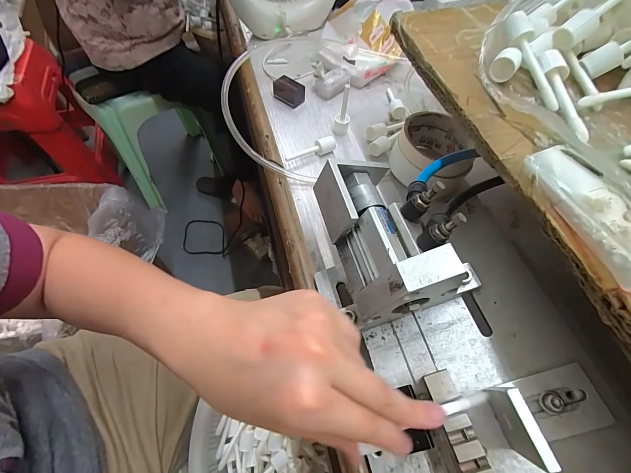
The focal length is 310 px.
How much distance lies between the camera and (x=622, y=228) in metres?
0.150

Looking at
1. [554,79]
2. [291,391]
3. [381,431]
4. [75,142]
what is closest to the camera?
[291,391]

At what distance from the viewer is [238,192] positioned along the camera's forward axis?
105.7 centimetres

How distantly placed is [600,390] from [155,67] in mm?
971

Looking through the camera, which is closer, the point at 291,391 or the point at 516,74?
the point at 291,391

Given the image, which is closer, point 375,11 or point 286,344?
point 286,344

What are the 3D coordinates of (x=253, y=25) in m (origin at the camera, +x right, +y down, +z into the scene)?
(-0.097, -0.334, 0.488)

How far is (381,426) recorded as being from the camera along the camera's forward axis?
0.158m

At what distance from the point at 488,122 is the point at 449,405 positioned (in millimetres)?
188

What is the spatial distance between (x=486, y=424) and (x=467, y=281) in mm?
93

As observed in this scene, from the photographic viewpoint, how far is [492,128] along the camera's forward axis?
0.212 meters

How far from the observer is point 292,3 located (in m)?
0.488

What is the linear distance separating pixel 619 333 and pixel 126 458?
415mm

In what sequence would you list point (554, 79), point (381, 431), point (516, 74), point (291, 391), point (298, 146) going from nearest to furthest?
point (291, 391) < point (381, 431) < point (554, 79) < point (516, 74) < point (298, 146)

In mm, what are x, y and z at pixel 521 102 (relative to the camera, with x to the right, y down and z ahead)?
(145, -95, 218)

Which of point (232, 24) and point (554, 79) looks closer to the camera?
point (554, 79)

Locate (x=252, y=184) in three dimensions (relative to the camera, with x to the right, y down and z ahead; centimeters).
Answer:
(-21.0, -17.4, 102.7)

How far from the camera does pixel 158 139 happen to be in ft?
4.235

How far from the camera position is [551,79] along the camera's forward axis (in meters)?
0.223

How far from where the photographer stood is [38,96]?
854 millimetres

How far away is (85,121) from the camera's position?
1.259 m

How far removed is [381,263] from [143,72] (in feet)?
2.861

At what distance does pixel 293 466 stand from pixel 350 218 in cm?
35.0
